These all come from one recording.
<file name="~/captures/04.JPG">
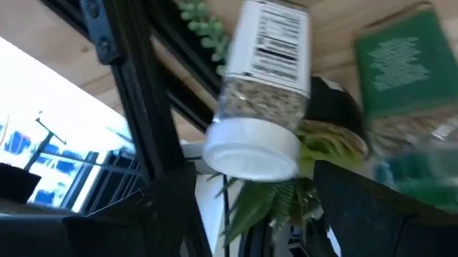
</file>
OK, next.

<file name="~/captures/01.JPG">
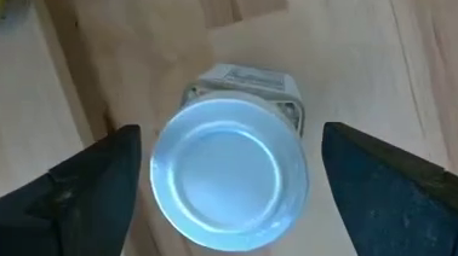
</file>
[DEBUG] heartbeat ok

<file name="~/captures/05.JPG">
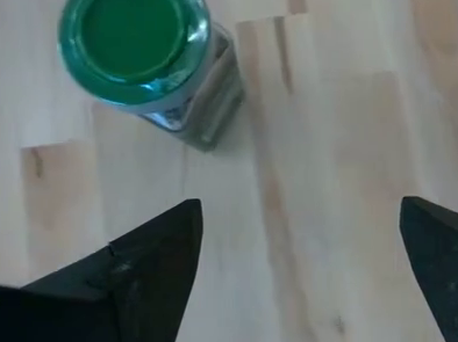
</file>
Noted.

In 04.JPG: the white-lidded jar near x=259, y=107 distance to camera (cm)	10.4
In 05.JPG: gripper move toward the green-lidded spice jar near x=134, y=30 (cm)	4.6 to the left; 5.1 up; 1.2 forward
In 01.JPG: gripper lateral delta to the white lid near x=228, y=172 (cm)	0.2 to the left
